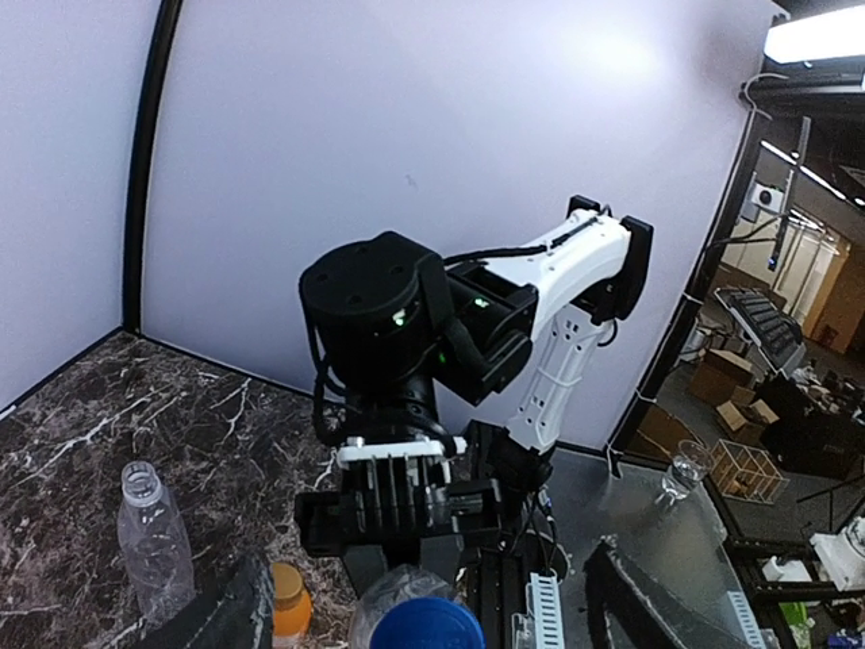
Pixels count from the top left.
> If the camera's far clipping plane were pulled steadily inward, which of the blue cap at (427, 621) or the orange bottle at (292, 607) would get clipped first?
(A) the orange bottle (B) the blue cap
(A) the orange bottle
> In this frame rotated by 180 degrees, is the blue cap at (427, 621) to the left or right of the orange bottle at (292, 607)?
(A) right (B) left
(B) left
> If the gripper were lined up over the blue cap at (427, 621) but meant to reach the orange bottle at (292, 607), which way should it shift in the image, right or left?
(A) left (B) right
(A) left
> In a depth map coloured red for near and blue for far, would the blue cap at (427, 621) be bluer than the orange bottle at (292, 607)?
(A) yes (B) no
(B) no
